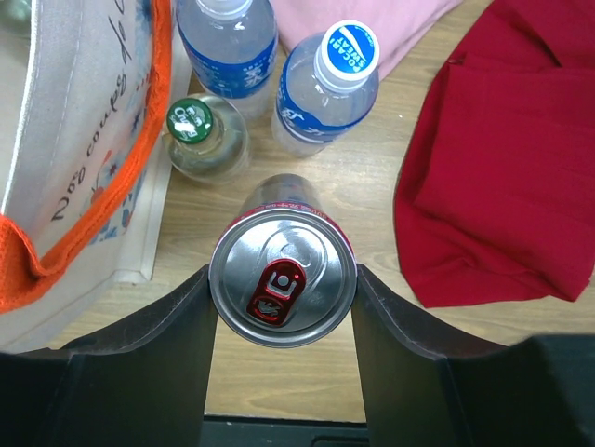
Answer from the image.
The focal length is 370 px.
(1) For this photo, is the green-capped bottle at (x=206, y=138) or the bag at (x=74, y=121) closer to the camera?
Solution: The bag is nearer.
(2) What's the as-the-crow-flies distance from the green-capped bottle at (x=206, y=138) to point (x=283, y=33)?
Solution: ~8.0 inches
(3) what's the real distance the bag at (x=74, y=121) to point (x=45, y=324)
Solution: ~5.6 inches
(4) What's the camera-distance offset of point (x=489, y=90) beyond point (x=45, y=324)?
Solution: Around 5.6 inches deeper.
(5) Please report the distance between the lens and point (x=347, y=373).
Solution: About 16.3 inches.
